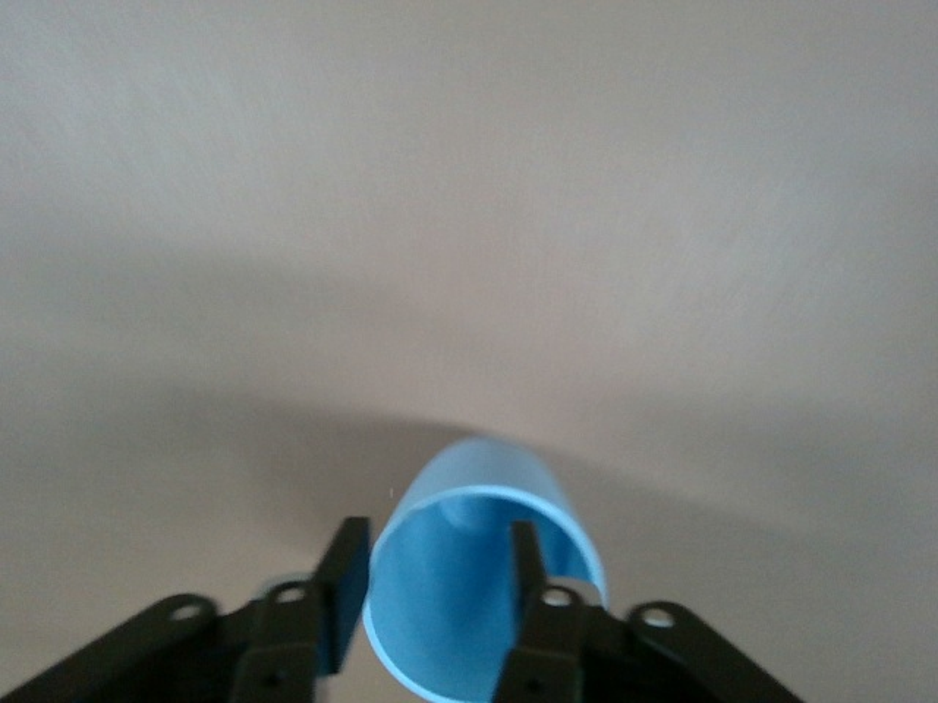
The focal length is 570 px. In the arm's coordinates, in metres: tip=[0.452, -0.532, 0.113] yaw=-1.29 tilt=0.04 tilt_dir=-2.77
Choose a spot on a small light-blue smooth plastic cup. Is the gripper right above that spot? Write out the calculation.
Small light-blue smooth plastic cup: at (471, 585)
Where the gripper would land: (451, 455)
Gap right in the picture ~ 0.010 m
Gap up in the picture ~ -0.045 m
Picture right, in the arm's axes = (cos(yaw), sin(yaw)) = (cos(-1.29), sin(-1.29)) = (0.277, -0.961)
Picture up, in the arm's axes = (-sin(yaw), cos(yaw)) = (0.961, 0.277)
Move = gap right * picture right + gap up * picture up = 0.010 * (0.277, -0.961) + (-0.045) * (0.961, 0.277) = (-0.040, -0.022) m
New position = tip + move = (0.452, -0.532) + (-0.040, -0.022) = (0.412, -0.554) m
Length of the move = sqrt((-0.040)**2 + (-0.022)**2) = 0.046 m
Lined up (within 0.02 m)? 0.046 >= 0.02, so no
